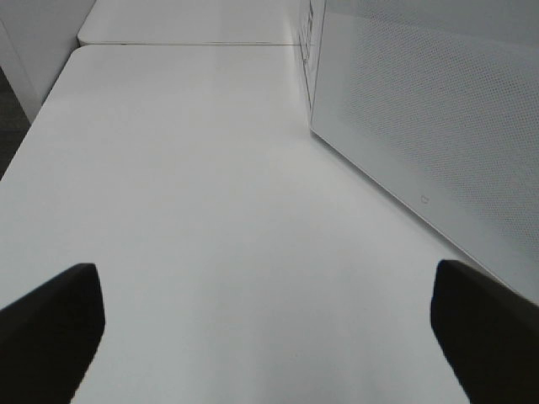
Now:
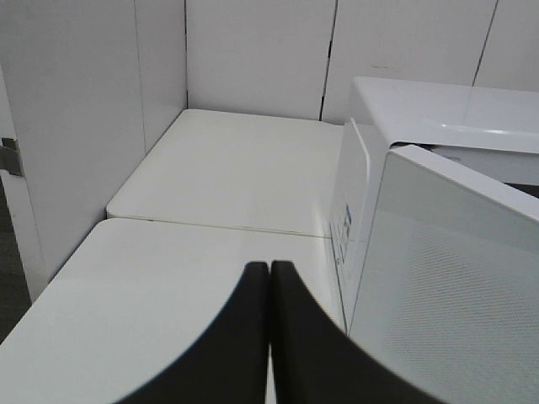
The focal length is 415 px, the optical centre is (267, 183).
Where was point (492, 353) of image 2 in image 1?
[419, 95]
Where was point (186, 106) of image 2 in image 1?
out of view
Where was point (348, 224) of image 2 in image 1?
[311, 19]
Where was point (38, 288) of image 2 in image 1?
[33, 110]
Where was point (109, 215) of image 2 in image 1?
[81, 43]
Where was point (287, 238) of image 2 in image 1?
[258, 49]
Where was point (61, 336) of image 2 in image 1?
[66, 143]
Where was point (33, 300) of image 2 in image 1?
[31, 121]
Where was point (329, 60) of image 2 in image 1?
out of view
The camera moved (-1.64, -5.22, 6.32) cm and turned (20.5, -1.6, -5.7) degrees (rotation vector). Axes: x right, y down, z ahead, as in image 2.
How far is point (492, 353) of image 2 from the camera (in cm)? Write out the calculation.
Same point in image 1: (419, 95)
Lens distortion: small
Corrected for the turn = (419, 95) rotated by (-20.5, 1.6, 5.7) degrees = (432, 261)
Disparity in y = 261 - 353 = -92 px
Pixels from centre = 261 - 183 = 78 px
Depth = (focal length × move down - pixels from centre × move ahead) / disparity = (415 × (-5.22) - 78 × 6.32) / (-92) = (-2166.3 - 492.96) / (-92) = -2659.26 / (-92) = 28.9 cm
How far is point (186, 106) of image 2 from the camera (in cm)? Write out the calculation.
Same point in image 1: out of view, so can't triangulate
Depth by eye ≈ 112.9 cm
